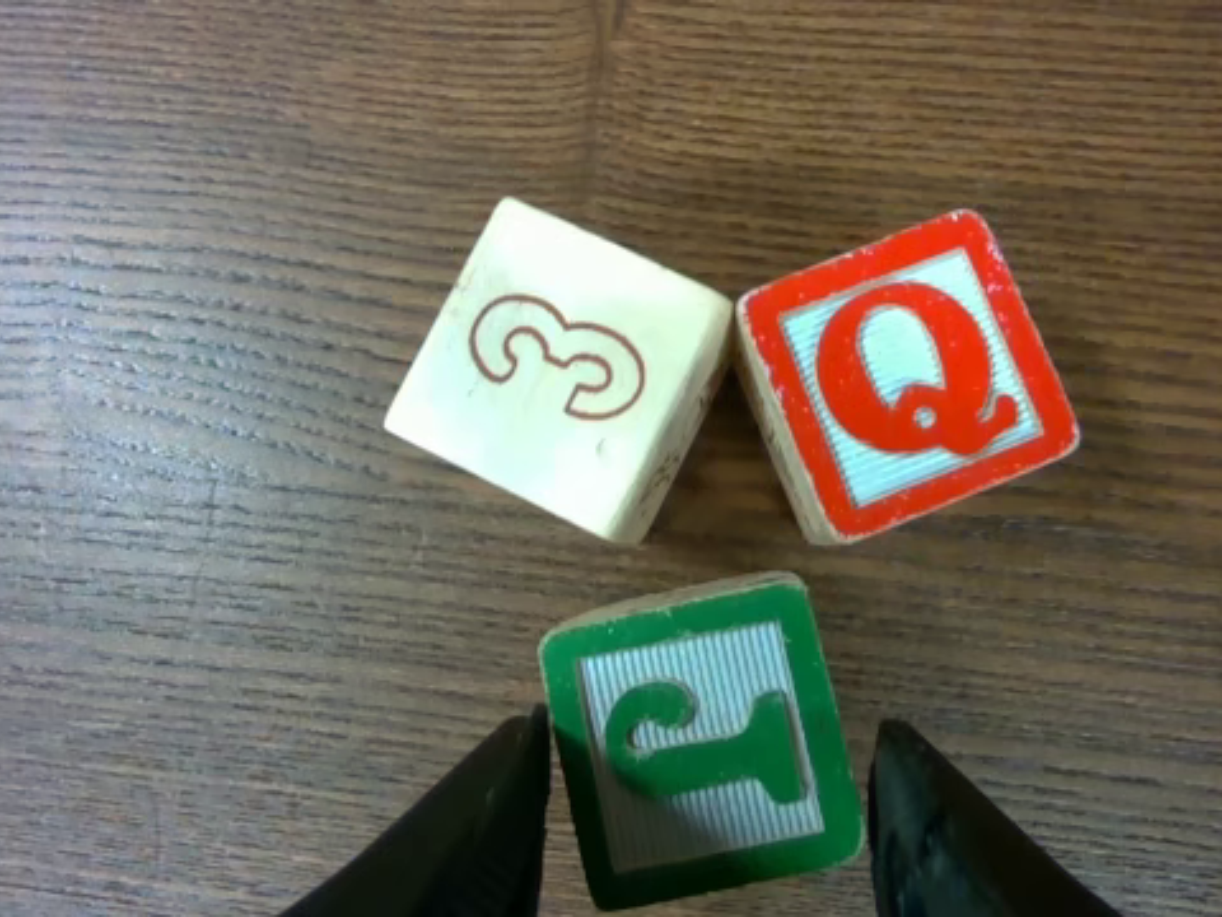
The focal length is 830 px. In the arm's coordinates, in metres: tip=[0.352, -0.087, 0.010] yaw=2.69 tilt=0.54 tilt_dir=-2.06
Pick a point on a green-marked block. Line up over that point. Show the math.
Green-marked block: at (693, 701)
Spot straight below the gripper: (708, 760)
Gap right in the picture ≈ -0.002 m
Gap up in the picture ≈ 0.008 m
Picture right, in the arm's axes = (cos(yaw), sin(yaw)) = (cos(2.69), sin(2.69)) = (-0.900, 0.436)
Picture up, in the arm's axes = (-sin(yaw), cos(yaw)) = (-0.436, -0.900)
Move = gap right × picture right + gap up × picture up = -0.002 × (-0.900, 0.436) + 0.008 × (-0.436, -0.900) = (-0.002, -0.008) m
Goal = tip + move = (0.352, -0.087) + (-0.002, -0.008) = (0.350, -0.095) m
Distance to move = √((-0.002)² + (-0.008)²) = 0.008 m
Lined up to begin with (within 0.02 m)? 0.008 < 0.02, so yes
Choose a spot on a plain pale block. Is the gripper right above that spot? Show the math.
Plain pale block: at (568, 368)
Spot straight below the gripper: (708, 760)
Gap right in the picture ≈ -0.016 m
Gap up in the picture ≈ 0.044 m
Picture right, in the arm's axes = (cos(yaw), sin(yaw)) = (cos(2.69), sin(2.69)) = (-0.900, 0.436)
Picture up, in the arm's axes = (-sin(yaw), cos(yaw)) = (-0.436, -0.900)
Move = gap right × picture right + gap up × picture up = -0.016 × (-0.900, 0.436) + 0.044 × (-0.436, -0.900) = (-0.005, -0.047) m
Goal = tip + move = (0.352, -0.087) + (-0.005, -0.047) = (0.347, -0.134) m
Distance to move = √((-0.005)² + (-0.047)²) = 0.047 m
Lined up (within 0.02 m)? 0.047 ≥ 0.02, so no
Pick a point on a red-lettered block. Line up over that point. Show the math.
Red-lettered block: at (907, 396)
Spot straight below the gripper: (708, 760)
Gap right in the picture ≈ 0.021 m
Gap up in the picture ≈ 0.041 m
Picture right, in the arm's axes = (cos(yaw), sin(yaw)) = (cos(2.69), sin(2.69)) = (-0.900, 0.436)
Picture up, in the arm's axes = (-sin(yaw), cos(yaw)) = (-0.436, -0.900)
Move = gap right × picture right + gap up × picture up = 0.021 × (-0.900, 0.436) + 0.041 × (-0.436, -0.900) = (-0.037, -0.028) m
Goal = tip + move = (0.352, -0.087) + (-0.037, -0.028) = (0.315, -0.115) m
Distance to move = √((-0.037)² + (-0.028)²) = 0.046 m
Lined up to begin with (within 0.02 m)? 0.046 ≥ 0.02, so no
